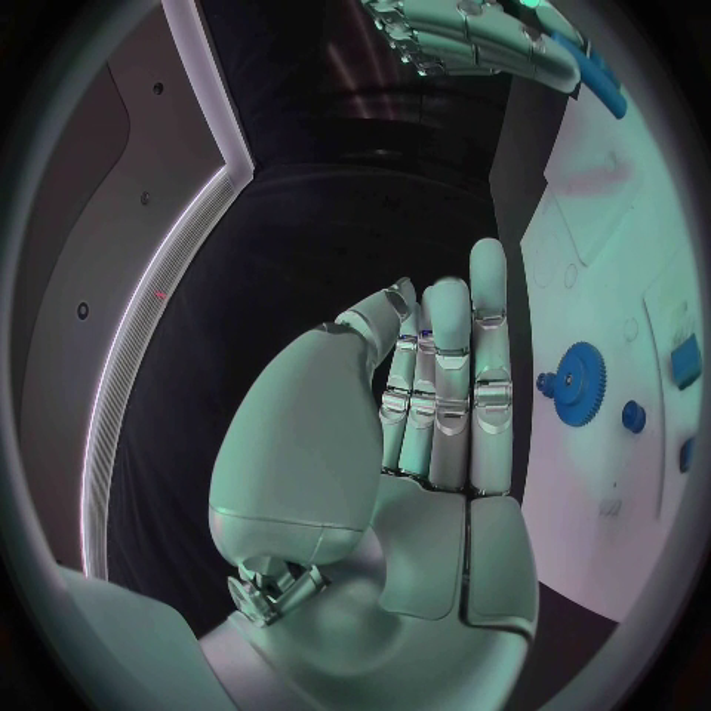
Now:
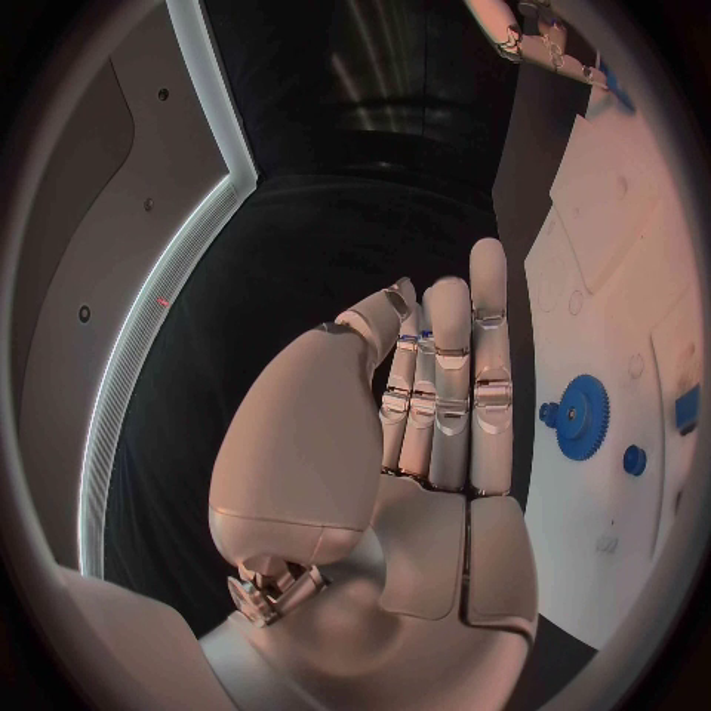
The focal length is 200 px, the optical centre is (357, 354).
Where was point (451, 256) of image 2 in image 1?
[449, 244]
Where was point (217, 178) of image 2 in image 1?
[213, 170]
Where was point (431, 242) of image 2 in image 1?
[429, 228]
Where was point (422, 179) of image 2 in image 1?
[420, 167]
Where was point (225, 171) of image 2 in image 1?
[222, 162]
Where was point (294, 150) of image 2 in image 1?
[290, 140]
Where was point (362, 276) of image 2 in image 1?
[360, 262]
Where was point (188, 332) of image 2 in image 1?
[187, 324]
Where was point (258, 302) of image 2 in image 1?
[257, 291]
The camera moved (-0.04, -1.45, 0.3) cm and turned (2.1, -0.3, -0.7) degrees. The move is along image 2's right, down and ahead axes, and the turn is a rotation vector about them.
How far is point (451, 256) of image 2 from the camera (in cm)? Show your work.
In image 1: (449, 244)
Lens distortion: too large to triangulate
Estimated depth: about 66.8 cm
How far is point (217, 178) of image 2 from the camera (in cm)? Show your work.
In image 1: (213, 170)
Lens distortion: too large to triangulate
Estimated depth: about 95.4 cm
